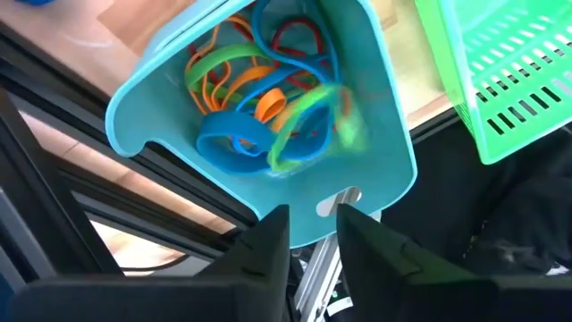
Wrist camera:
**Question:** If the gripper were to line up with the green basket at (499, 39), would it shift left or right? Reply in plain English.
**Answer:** To grasp the green basket, the jaws have to slide right.

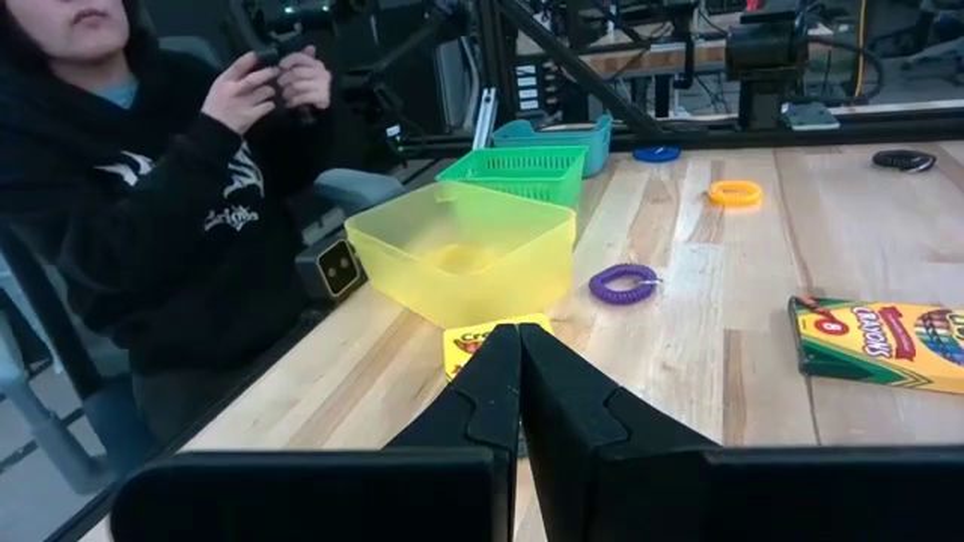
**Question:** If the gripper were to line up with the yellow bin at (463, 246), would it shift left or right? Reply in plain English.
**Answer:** To grasp the yellow bin, the jaws have to slide left.

